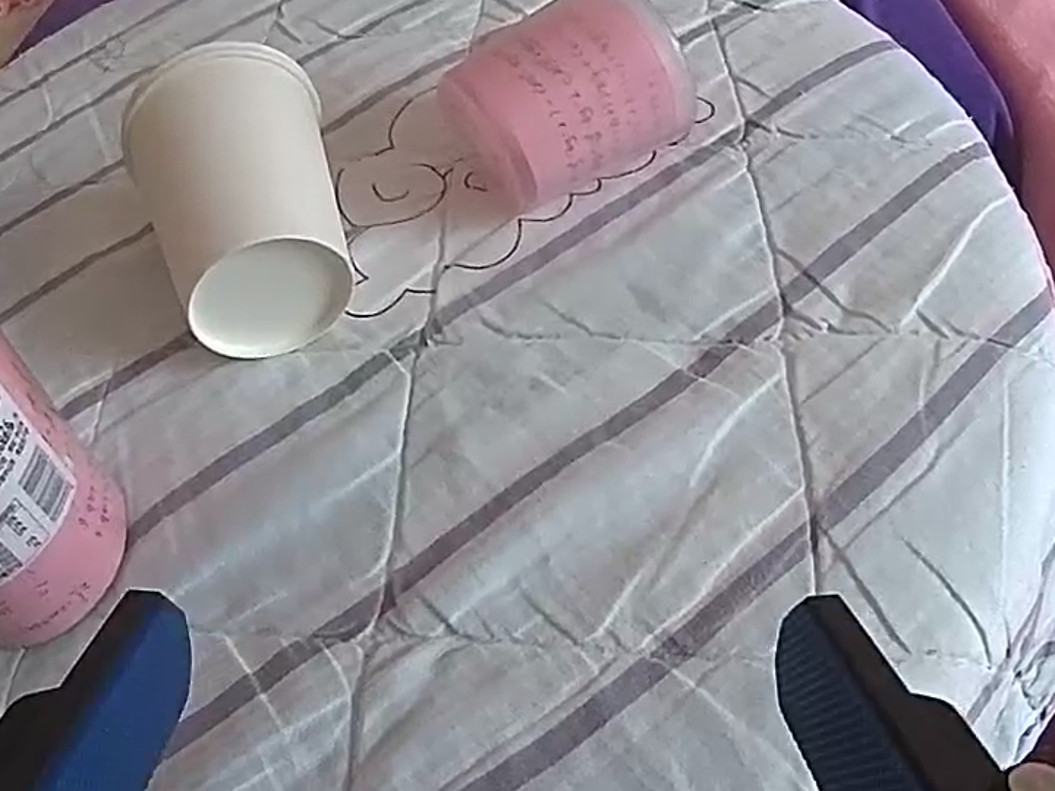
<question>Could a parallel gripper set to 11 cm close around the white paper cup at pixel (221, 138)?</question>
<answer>Yes</answer>
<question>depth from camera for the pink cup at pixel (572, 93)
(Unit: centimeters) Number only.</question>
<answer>27.3</answer>
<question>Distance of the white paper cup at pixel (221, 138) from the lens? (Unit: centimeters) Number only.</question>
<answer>27.1</answer>
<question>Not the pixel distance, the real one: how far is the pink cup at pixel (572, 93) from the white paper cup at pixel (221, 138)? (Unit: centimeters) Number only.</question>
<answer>11.1</answer>
